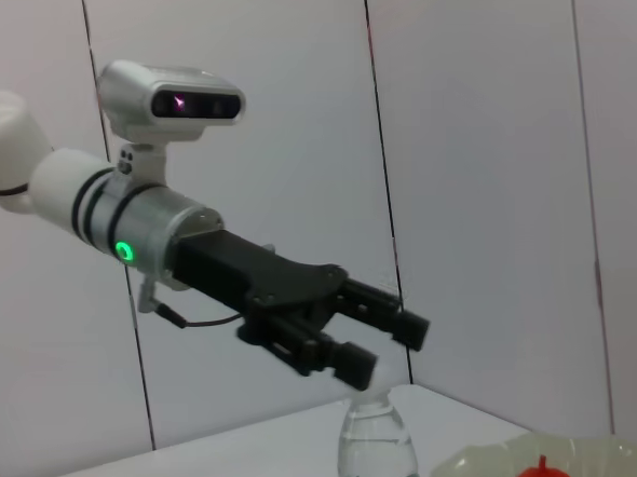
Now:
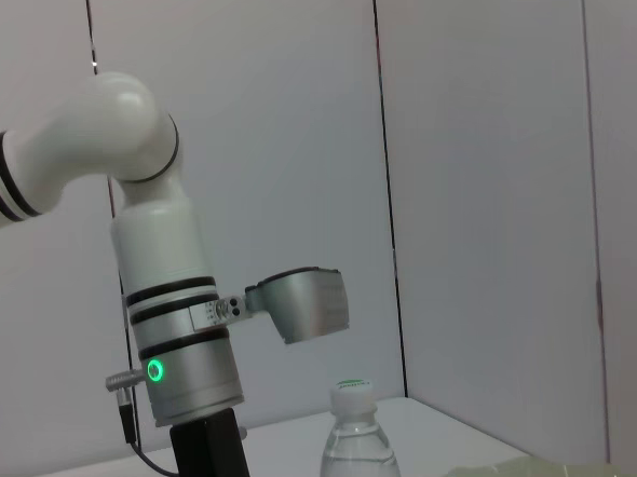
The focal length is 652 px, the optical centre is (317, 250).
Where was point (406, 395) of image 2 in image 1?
[412, 382]
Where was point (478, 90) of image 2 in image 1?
[471, 80]
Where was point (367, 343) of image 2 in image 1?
[372, 333]
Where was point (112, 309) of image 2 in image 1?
[122, 310]
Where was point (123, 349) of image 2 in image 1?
[134, 348]
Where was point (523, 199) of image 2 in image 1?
[519, 184]
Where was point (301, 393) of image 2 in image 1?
[310, 385]
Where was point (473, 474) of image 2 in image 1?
[483, 451]
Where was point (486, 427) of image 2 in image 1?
[492, 409]
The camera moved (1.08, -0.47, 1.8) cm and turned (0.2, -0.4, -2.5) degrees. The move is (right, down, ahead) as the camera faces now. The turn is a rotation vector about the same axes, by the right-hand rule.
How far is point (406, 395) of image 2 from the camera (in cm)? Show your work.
In image 1: (412, 382)
Lens distortion: small
Corrected for the turn = (412, 382) rotated by (-0.2, 0.4, 2.5) degrees = (411, 389)
Disparity in y = 389 − 395 = -6 px, too small to triangulate
Depth by eye ≈ 101.8 cm
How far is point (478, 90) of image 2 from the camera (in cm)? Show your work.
In image 1: (471, 80)
Lens distortion: small
Corrected for the turn = (471, 80) rotated by (-0.2, 0.4, 2.5) degrees = (483, 89)
Disparity in x = 483 − 478 = 5 px, too small to triangulate
Depth by eye ≈ 77.2 cm
